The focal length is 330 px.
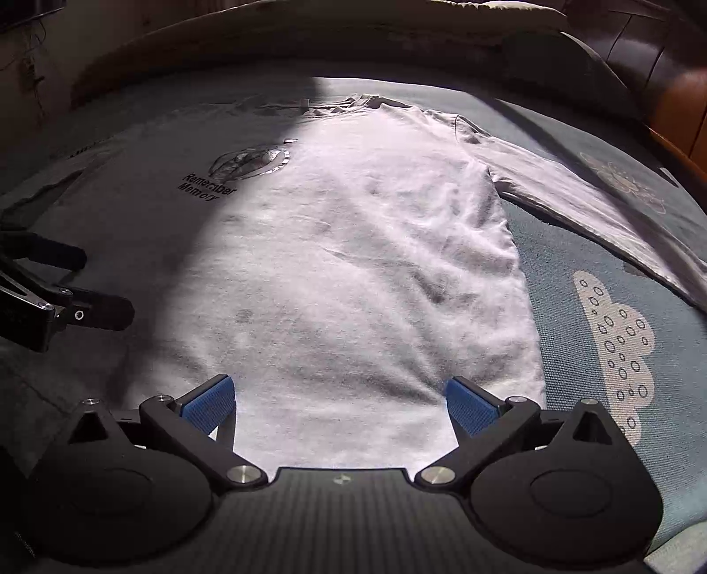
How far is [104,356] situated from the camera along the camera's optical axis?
156 mm

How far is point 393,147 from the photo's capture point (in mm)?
308

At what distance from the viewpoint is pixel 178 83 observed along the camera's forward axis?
0.648 meters

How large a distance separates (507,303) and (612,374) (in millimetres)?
86

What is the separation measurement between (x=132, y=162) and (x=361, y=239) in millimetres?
311

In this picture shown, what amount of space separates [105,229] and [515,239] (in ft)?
1.115

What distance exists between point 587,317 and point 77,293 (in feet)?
0.975

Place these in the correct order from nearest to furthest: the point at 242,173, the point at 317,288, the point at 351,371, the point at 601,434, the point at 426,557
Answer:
the point at 426,557
the point at 601,434
the point at 351,371
the point at 317,288
the point at 242,173

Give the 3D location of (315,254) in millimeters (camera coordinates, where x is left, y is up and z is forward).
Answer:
(16, 31, 204)

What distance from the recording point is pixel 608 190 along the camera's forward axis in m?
0.295

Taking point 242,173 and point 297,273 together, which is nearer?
point 297,273

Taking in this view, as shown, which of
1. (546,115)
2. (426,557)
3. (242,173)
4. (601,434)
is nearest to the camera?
(426,557)

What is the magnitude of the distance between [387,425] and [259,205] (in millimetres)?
183

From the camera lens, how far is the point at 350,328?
0.170m

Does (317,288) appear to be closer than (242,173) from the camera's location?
Yes

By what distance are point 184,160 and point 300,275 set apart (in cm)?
23.1

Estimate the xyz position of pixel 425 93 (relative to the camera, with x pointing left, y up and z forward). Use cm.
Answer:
(-14.7, 36.7, 47.8)

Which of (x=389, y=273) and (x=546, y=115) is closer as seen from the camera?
(x=389, y=273)

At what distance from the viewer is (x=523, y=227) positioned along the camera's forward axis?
233 mm

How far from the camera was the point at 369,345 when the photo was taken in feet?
0.538

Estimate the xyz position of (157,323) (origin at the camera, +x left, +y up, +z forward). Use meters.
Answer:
(0.106, -0.012, 0.170)

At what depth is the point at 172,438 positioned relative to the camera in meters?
0.066

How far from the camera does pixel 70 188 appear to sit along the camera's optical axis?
0.282 meters
